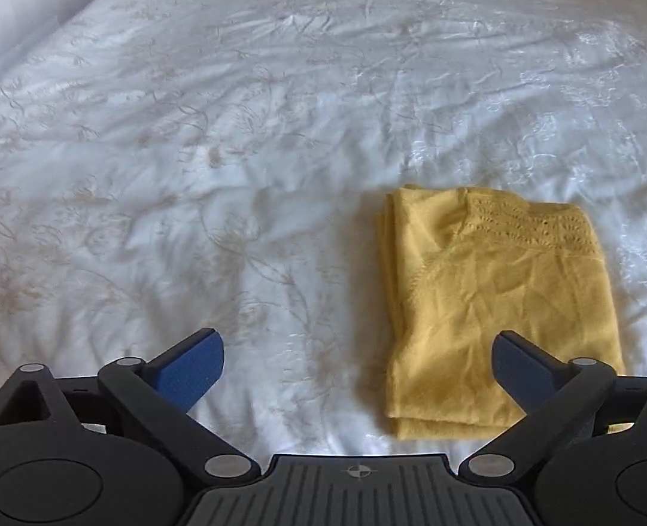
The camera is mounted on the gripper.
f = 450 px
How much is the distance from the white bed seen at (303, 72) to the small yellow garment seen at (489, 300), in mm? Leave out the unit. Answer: 412
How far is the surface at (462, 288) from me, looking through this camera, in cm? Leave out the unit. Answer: 33.6
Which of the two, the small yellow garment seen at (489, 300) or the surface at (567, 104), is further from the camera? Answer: surface at (567, 104)
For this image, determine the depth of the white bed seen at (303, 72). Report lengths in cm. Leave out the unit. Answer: 57.3
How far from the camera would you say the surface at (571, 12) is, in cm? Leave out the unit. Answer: 75.2
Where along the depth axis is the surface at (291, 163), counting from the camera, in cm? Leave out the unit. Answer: 46.4
